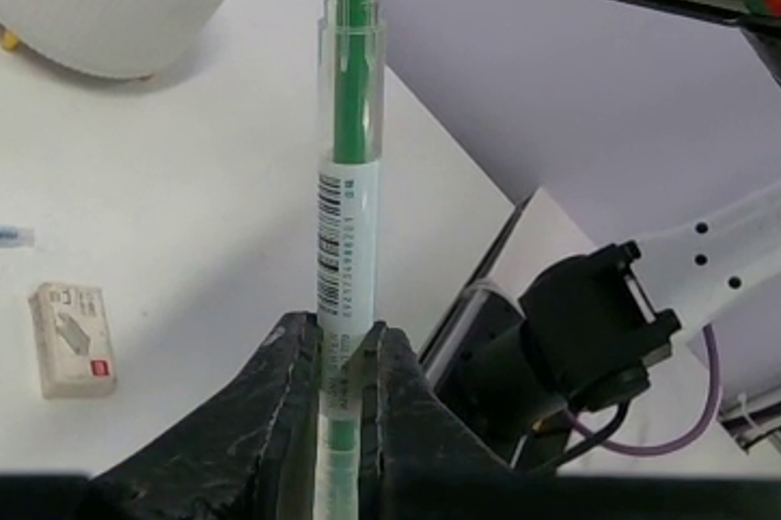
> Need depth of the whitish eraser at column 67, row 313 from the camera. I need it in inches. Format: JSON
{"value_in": 16.1}
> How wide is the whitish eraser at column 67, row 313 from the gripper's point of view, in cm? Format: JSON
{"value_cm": 3.3}
